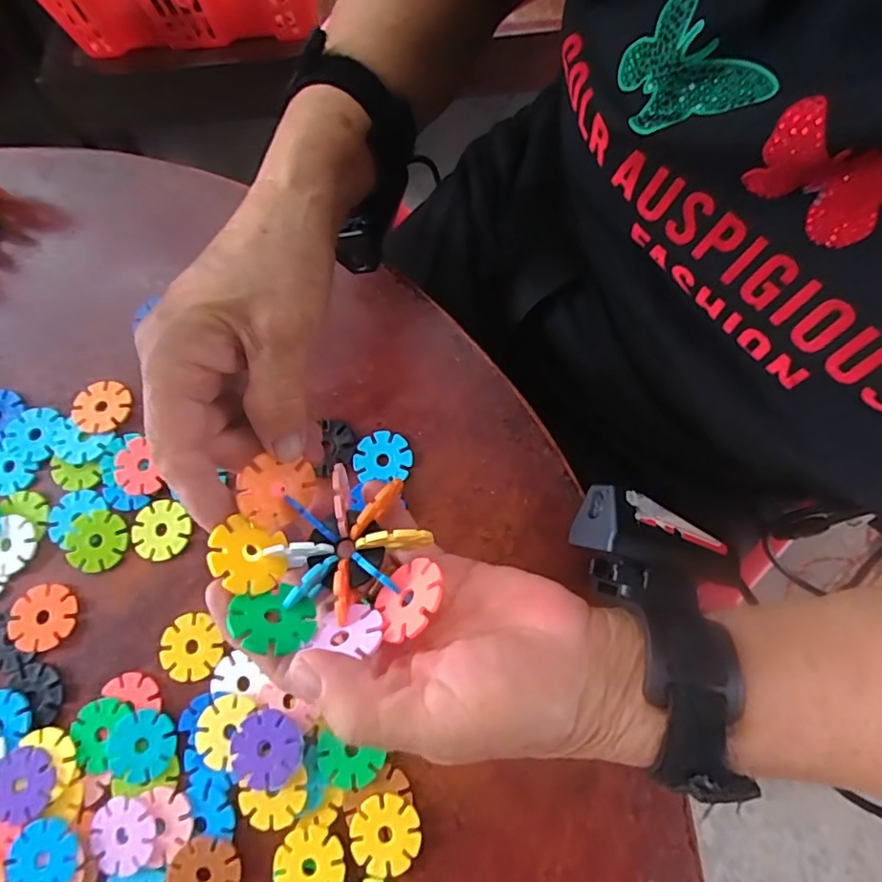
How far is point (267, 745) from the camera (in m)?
0.26
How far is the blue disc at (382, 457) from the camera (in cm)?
30.5
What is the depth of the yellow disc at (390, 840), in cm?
25.4
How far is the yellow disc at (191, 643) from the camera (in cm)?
28.1
